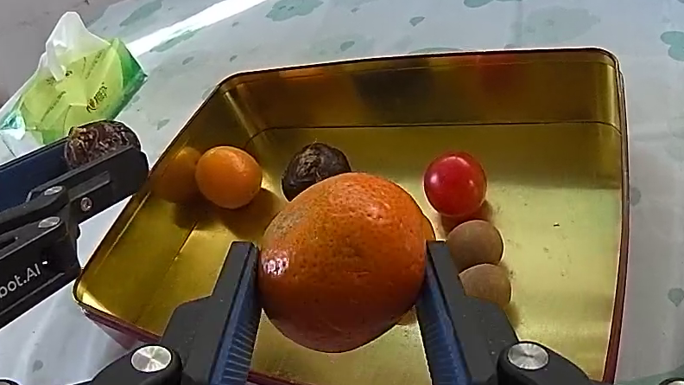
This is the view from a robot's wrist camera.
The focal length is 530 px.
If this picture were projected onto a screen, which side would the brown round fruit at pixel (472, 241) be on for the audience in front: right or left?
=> right
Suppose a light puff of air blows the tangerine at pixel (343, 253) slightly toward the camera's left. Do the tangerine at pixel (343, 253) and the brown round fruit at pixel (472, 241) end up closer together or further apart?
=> further apart
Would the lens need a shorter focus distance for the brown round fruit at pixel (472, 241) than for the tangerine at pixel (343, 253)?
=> no
